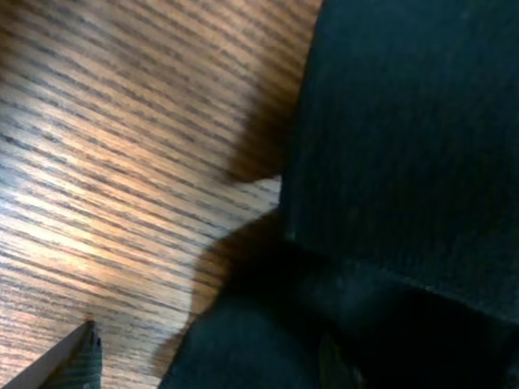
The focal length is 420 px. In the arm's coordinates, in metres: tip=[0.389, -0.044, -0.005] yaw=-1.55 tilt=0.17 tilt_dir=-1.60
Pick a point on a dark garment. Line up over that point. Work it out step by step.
Dark garment: pixel (446, 259)
Where the gripper would land: (205, 331)
Error right in the picture ≈ 0.045 m
Error up in the picture ≈ 0.027 m
Picture right, in the arm's axes = (cos(yaw), sin(yaw)) = (cos(-1.55), sin(-1.55)) = (0.021, -1.000)
Picture up, in the arm's axes = (-sin(yaw), cos(yaw)) = (1.000, 0.021)
Move = error right × picture right + error up × picture up = 0.045 × (0.021, -1.000) + 0.027 × (1.000, 0.021) = (0.028, -0.044) m
Target = tip + move = (0.389, -0.044) + (0.028, -0.044) = (0.417, -0.088) m
Distance to move = √(0.028² + (-0.044)²) = 0.052 m
Already lined up (within 0.02 m)? 0.052 ≥ 0.02, so no
